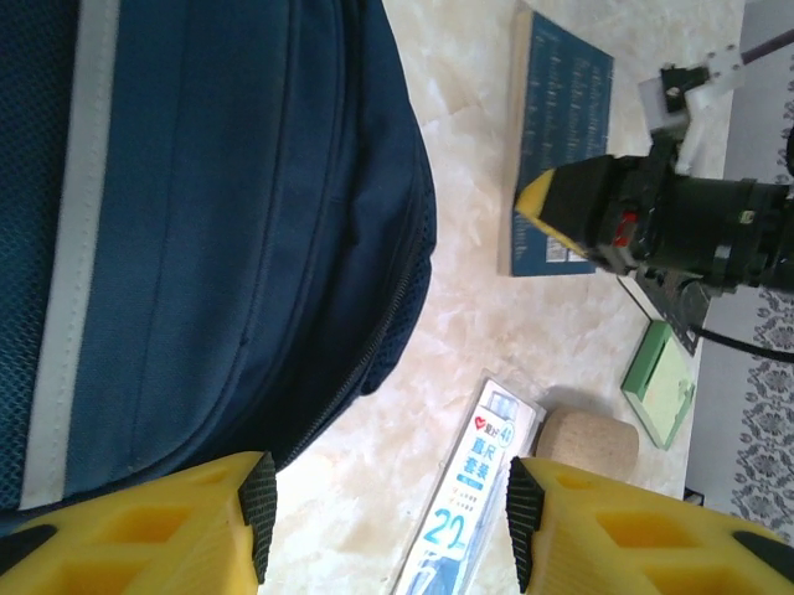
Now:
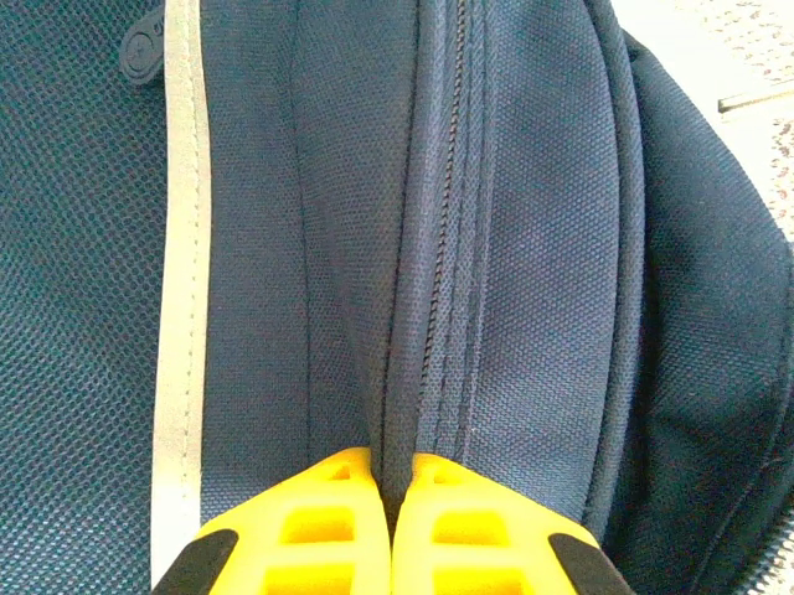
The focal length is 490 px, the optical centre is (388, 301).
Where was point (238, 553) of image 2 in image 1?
on the gripper
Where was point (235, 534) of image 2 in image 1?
on the gripper
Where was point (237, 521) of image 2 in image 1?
on the gripper
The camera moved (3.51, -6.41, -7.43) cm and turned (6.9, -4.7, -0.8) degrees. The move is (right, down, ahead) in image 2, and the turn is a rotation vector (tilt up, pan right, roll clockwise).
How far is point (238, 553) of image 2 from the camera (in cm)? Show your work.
Match in image 1: it moves with the camera, so can't triangulate
Depth ≈ 6.2 cm
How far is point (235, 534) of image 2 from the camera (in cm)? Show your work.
Match in image 1: it moves with the camera, so can't triangulate
Depth ≈ 6.6 cm
